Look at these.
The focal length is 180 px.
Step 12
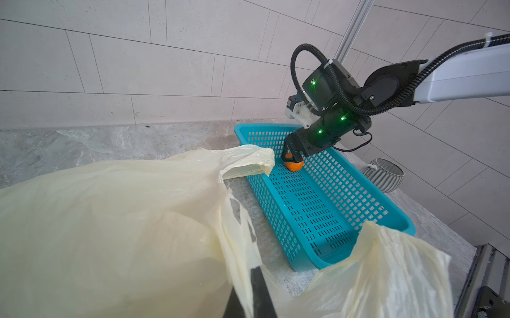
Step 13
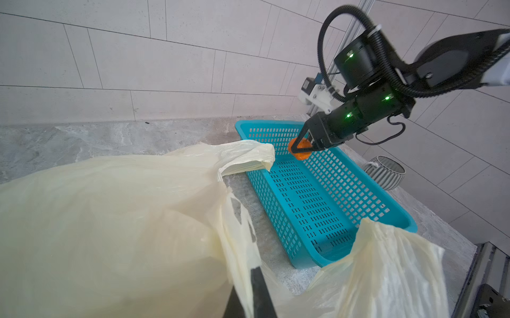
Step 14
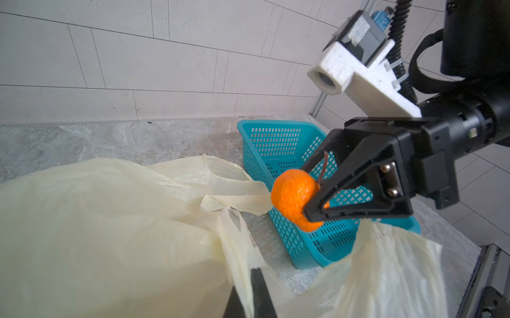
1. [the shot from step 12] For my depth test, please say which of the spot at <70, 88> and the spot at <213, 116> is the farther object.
the spot at <213, 116>
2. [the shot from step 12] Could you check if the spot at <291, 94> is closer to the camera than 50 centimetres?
no
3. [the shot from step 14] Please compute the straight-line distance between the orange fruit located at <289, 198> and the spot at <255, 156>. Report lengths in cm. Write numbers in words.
twenty-five centimetres
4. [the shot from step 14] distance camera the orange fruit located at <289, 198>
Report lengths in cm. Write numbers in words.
sixteen centimetres
